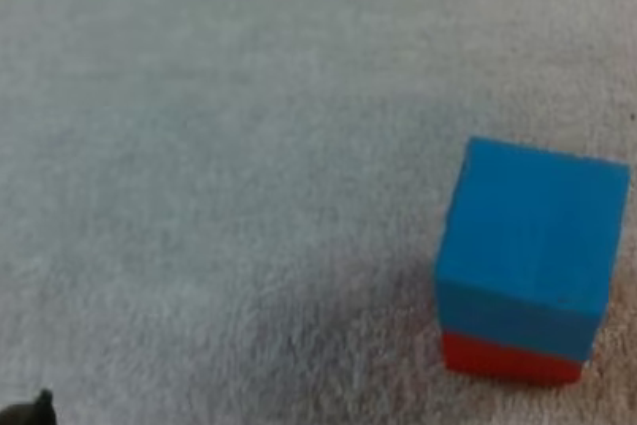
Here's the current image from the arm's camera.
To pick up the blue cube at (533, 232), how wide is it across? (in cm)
3.9
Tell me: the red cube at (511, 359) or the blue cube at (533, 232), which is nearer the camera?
blue cube
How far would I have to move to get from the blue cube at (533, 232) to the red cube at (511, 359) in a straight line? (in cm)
5.4
